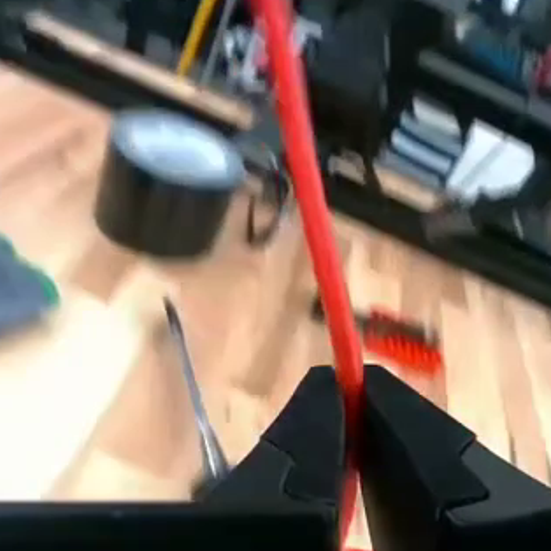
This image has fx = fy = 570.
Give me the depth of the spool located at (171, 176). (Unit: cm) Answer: roughly 41 cm
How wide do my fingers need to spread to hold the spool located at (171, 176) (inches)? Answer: roughly 4 in
